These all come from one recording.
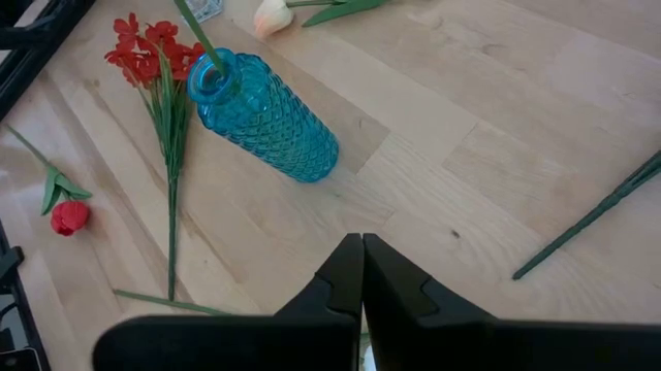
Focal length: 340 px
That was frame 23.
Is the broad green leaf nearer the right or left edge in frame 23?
Left.
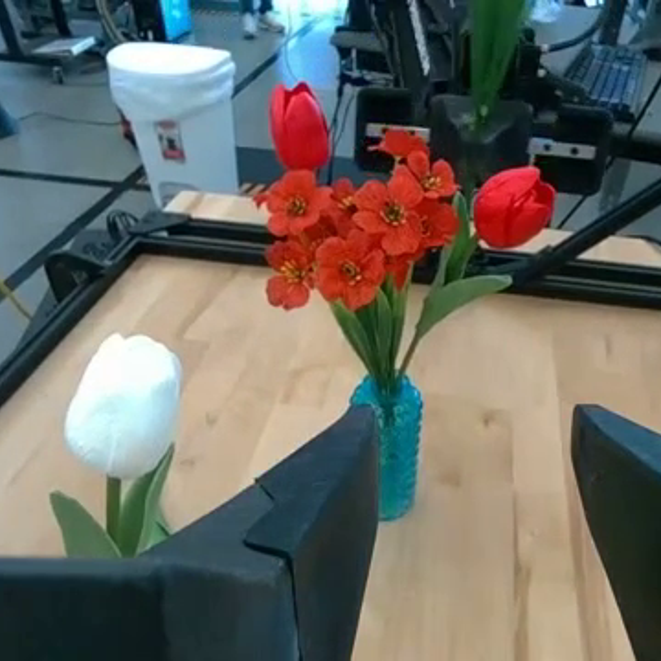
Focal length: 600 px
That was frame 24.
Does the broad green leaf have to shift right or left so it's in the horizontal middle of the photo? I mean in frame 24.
Right.
